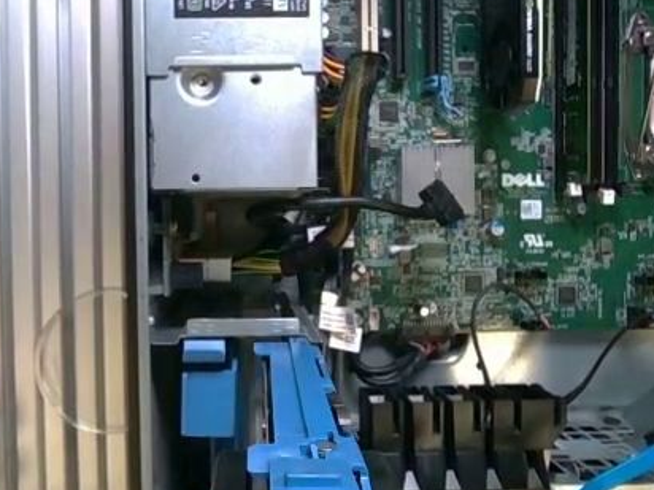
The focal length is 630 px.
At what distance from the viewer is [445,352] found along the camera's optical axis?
1.357ft

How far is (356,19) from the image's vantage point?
1.238 feet

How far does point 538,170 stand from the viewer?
402 millimetres

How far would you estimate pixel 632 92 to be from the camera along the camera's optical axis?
0.40m

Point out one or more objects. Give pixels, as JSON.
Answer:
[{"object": "disk", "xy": [296, 405]}]

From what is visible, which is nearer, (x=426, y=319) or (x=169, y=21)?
(x=169, y=21)

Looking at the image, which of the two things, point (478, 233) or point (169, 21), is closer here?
point (169, 21)

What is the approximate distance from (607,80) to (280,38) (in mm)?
249

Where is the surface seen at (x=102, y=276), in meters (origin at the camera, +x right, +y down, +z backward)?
(-0.147, 0.021, -0.396)

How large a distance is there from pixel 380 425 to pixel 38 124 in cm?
28.1

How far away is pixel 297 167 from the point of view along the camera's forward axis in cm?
23.6

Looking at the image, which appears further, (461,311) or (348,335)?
(461,311)

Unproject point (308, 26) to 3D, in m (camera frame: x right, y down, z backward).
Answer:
(-0.007, -0.082, -0.233)

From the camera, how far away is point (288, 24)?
0.761 ft

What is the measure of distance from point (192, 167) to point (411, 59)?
20.4 cm

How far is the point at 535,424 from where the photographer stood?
329 millimetres

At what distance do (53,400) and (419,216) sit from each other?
26.6 cm

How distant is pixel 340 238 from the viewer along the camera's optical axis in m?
0.31
